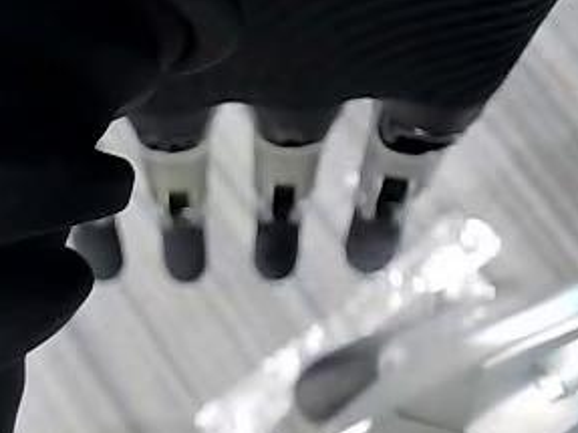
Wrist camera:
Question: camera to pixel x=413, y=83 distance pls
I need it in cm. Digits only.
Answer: 11.5

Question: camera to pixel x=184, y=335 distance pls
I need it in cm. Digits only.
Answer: 58.6

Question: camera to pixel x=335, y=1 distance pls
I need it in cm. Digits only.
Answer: 9.4

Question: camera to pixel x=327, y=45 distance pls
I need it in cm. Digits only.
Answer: 10.2

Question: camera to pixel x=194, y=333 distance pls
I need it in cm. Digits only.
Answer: 58.7

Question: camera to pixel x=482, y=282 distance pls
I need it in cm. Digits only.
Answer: 60.6

